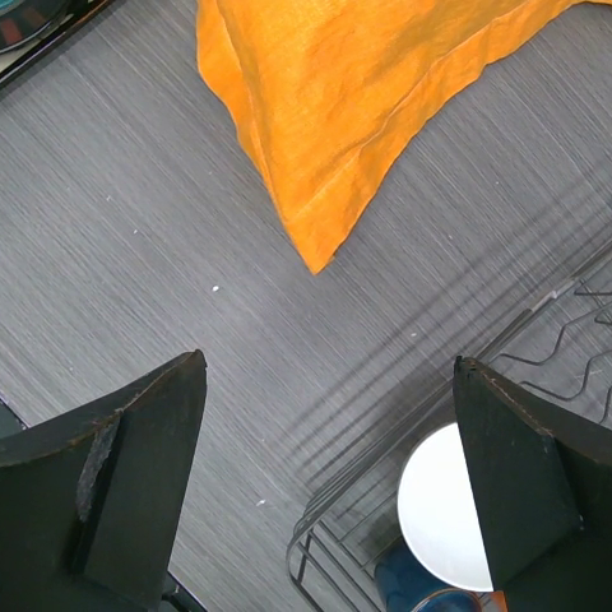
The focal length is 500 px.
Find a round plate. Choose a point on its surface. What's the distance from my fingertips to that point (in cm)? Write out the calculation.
Where the fingertips would meet: pixel (327, 366), depth ≈ 14.9 cm
Round plate: pixel (435, 497), depth ≈ 34.9 cm
Forward = object depth − fingertip depth = 34.9 − 14.9 = 20.0 cm
Right of the fingertips ≈ 7.2 cm
Down from the fingertips ≈ 11.7 cm
Total distance = √(forward² + right² + down²) = √(20.0² + 7.2² + 11.7²) = 24.3 cm
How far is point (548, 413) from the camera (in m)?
0.097
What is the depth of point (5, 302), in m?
0.402
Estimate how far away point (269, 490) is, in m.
0.424
